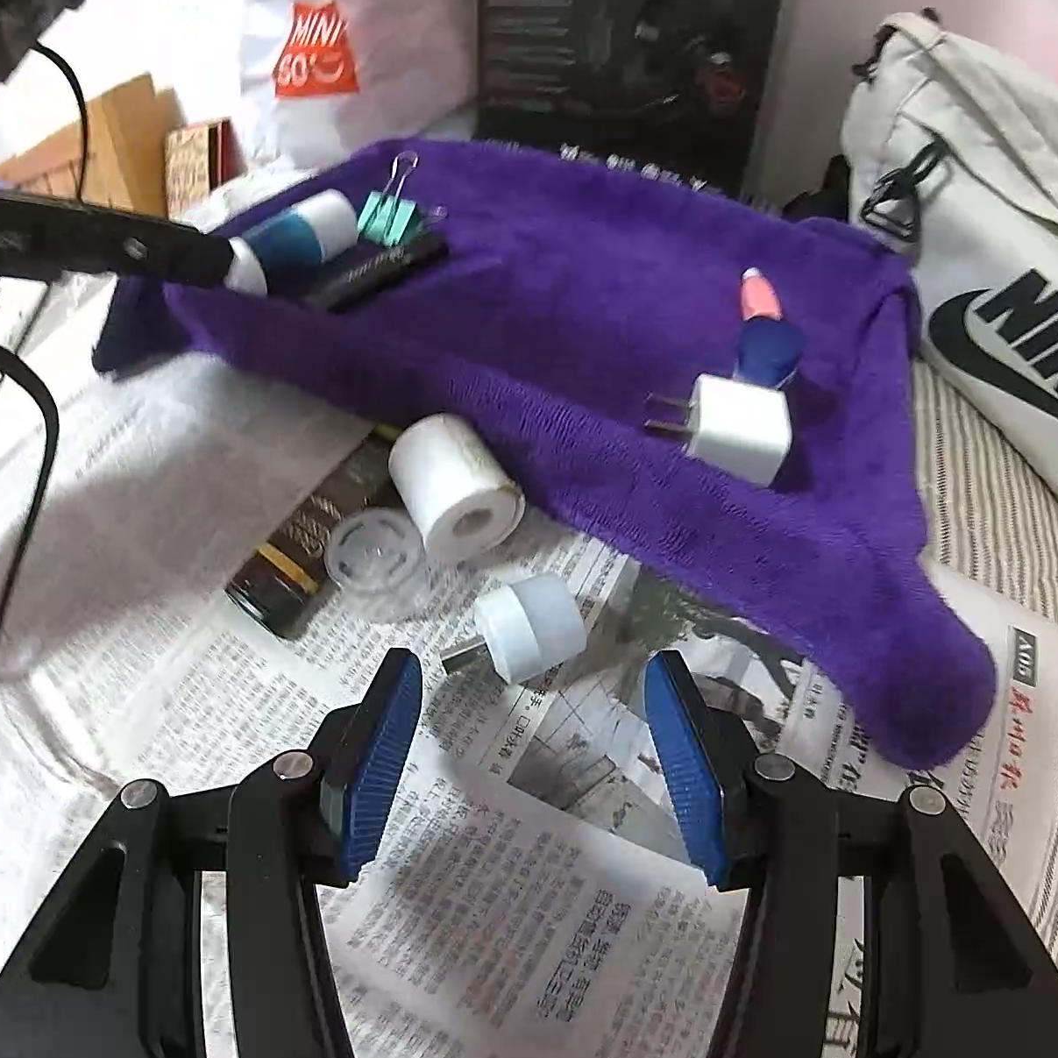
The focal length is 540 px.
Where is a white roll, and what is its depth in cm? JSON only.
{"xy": [461, 500], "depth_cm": 13.3}
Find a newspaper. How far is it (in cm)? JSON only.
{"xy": [534, 915], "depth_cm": 9.9}
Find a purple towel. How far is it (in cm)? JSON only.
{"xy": [583, 290], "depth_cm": 23.1}
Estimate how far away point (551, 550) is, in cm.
15.8
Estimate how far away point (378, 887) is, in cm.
10.1
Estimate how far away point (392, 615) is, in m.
0.144
